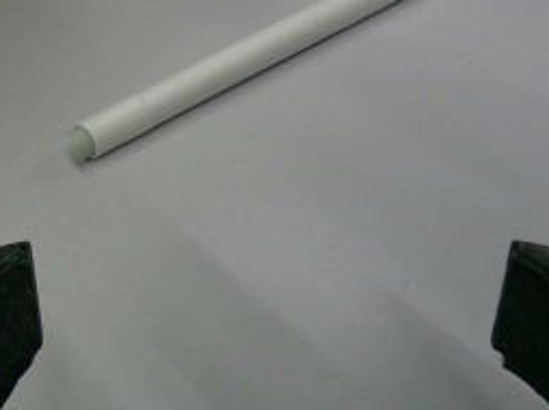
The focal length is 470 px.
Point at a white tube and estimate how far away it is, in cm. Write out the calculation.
Position in the image: (141, 111)
Edges: (240, 41), (256, 72)
Size in the image = sqrt((256 - 240)**2 + (72 - 41)**2) = 35 px
Real size ~ 1.2 cm
Depth = focal length * real size / size in the image = 470 * 1.2 / 35 = 16.1 cm
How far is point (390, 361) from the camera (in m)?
0.116
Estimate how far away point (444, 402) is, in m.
0.110
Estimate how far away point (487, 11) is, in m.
0.171
